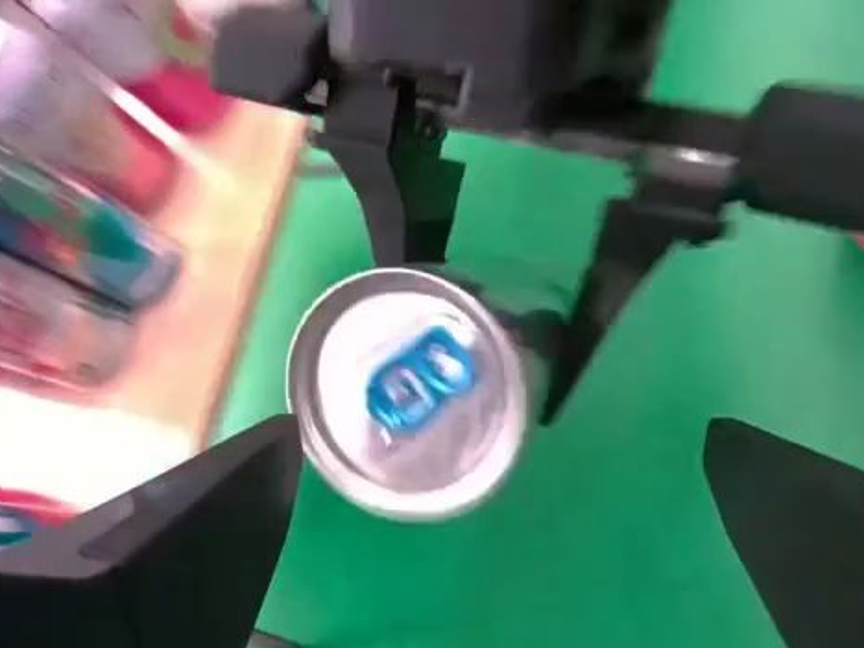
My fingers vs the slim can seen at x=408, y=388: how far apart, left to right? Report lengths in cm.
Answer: Estimate: 1.9 cm left.
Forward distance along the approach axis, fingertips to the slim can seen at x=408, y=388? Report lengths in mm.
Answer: Roughly 21 mm.
